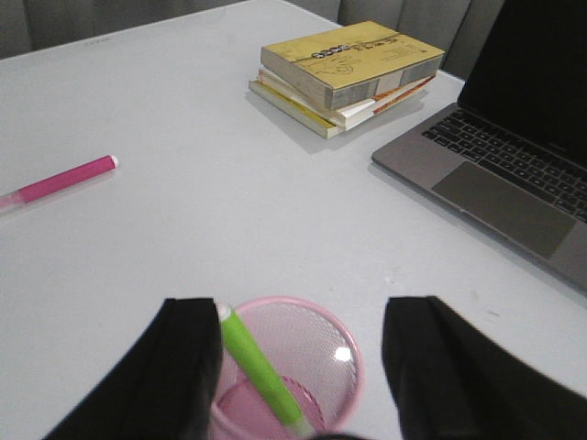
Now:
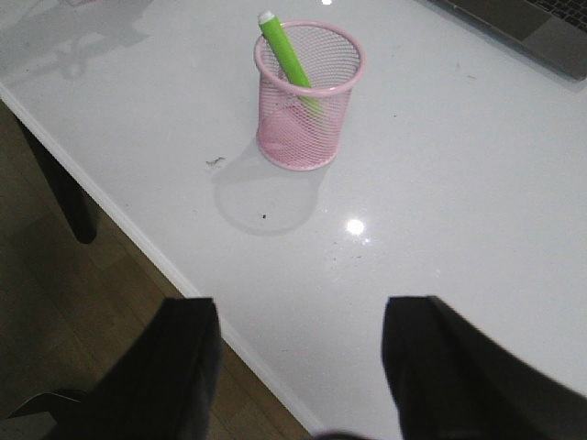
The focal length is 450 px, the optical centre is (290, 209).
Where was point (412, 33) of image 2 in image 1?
[414, 246]
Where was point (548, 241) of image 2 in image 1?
out of view
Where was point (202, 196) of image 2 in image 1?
out of view
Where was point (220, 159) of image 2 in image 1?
out of view
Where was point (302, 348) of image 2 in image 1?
out of view
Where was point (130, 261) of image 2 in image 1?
out of view
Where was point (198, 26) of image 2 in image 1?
[149, 240]
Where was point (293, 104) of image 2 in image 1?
out of view
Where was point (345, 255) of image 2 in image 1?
out of view
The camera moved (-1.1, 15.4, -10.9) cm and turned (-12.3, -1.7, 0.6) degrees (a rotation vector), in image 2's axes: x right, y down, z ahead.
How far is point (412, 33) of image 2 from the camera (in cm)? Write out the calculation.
Match in image 1: (414, 246)
Lens distortion: small
Corrected for the turn = (414, 246) rotated by (12.3, 1.7, -0.6) degrees = (429, 147)
Disparity in y = 147 - 33 = 114 px
Pixels from centre = 147 - 209 = -62 px
Depth = (focal length * move down - pixels from centre * move ahead) / disparity = (450 * 15.4 - (-62) * (-10.9)) / 114 = (6930 - 675.8) / 114 = 6254.2 / 114 = 54.9 cm
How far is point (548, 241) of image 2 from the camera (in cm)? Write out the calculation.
Match in image 1: out of view, so can't triangulate
Depth ~ 40.4 cm
